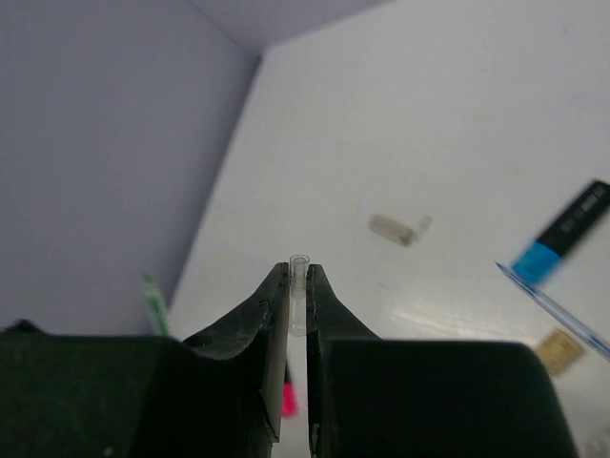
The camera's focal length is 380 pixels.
Input: What is the depth value of the spot at (373, 249) in cm? Say it as you would aloud.
Output: forty-six centimetres
Input: How far does the camera sit from the spot at (95, 88) in cm? Say it as you would aloud.
Output: sixty-three centimetres
Input: is the spot at (203, 62) closer than 50 centimetres to the camera
(Y/N)
Output: N
Input: Tell me the distance from the viewpoint to the spot at (186, 113). (in cm) Say it as you would aloud.
Output: seventy-five centimetres
Input: Report the depth value at the spot at (319, 248). (in cm) Say it as you would aloud.
Output: fifty-one centimetres
Input: What depth does the camera see the spot at (429, 104) at in cm? Say it as you would aloud.
Output: forty-eight centimetres
